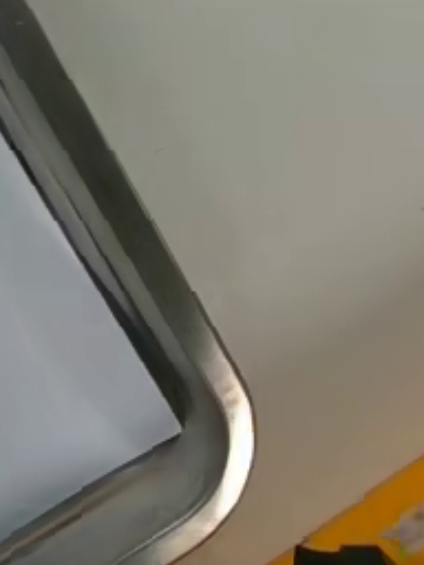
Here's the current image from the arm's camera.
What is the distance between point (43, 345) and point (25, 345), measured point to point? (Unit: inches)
Around 0.2 in, point to point.
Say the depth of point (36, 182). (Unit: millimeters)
About 275 mm.
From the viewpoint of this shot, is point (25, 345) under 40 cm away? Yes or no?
yes
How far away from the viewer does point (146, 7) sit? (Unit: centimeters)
Somewhere near 27.6 cm.
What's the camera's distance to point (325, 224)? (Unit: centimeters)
The depth is 31.1 cm.
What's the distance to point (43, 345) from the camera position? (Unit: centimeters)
28.7 cm or so.
